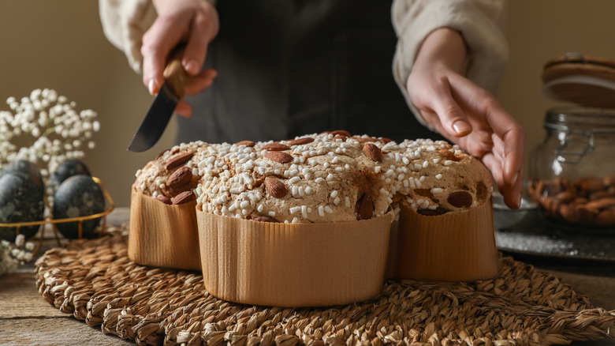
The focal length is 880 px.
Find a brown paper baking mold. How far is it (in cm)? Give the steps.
Location: (292, 261)
Edge pixels: (201, 259), (385, 262)
Apparent size = sqrt((385 - 201)^2 + (262 - 259)^2) = 184 px
Actual size: about 13.5 cm
Depth = focal length * actual size / apparent size = 880 * 13.5 / 184 = 64.6 cm
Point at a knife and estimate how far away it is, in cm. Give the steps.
Location: (162, 105)
Edge pixels: (139, 152), (183, 47)
Apparent size = sqrt((183 - 139)^2 + (152 - 47)^2) = 114 px
Actual size: about 9.9 cm
Depth = focal length * actual size / apparent size = 880 * 9.9 / 114 = 76.4 cm
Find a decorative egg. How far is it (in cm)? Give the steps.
Location: (78, 205)
Edge pixels: (73, 238), (82, 175)
Apparent size = sqrt((82 - 73)^2 + (238 - 175)^2) = 64 px
Actual size: about 5.8 cm
Depth = focal length * actual size / apparent size = 880 * 5.8 / 64 = 79.8 cm
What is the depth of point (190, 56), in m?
0.85
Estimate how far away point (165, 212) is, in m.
0.71
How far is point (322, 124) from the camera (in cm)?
100.3
